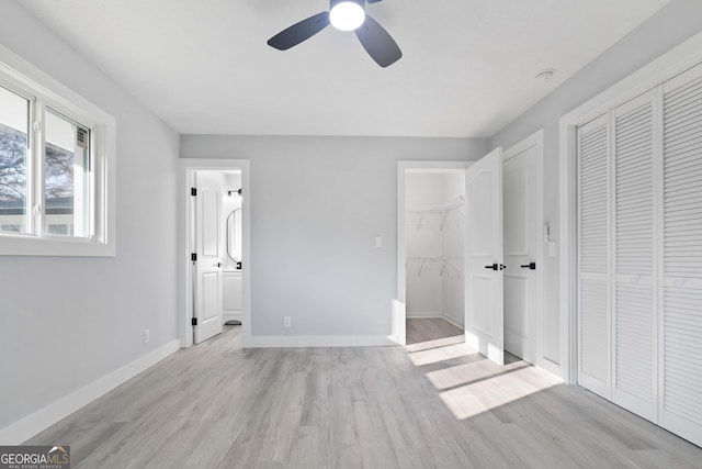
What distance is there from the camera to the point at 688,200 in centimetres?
199

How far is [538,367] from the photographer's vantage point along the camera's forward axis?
10.7 feet

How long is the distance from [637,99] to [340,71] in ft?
6.36

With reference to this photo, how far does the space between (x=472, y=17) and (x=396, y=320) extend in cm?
301

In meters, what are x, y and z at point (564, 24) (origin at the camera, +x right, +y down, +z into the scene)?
(1.25, -1.22, 2.18)

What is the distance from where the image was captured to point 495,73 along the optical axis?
2.76 metres

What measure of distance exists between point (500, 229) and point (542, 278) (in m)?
0.56

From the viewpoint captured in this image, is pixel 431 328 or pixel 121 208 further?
pixel 431 328

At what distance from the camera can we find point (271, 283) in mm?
4133

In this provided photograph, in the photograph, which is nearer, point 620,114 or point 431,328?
point 620,114

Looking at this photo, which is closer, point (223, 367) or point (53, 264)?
point (53, 264)

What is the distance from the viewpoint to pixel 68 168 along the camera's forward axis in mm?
2555

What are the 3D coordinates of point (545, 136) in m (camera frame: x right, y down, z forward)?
(1.67, -0.84, 3.21)

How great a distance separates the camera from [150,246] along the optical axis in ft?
11.4

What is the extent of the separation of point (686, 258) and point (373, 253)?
106 inches

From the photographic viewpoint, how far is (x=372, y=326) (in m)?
4.17

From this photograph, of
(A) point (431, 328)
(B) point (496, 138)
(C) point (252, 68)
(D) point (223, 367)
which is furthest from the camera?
(A) point (431, 328)

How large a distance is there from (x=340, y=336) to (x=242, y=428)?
2022mm

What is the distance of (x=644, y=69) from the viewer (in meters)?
2.17

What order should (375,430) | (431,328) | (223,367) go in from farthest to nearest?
1. (431,328)
2. (223,367)
3. (375,430)

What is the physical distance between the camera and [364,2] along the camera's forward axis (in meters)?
1.83

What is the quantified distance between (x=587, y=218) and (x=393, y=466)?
2203 mm

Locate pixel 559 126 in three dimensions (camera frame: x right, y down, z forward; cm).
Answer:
(167, -86, 299)
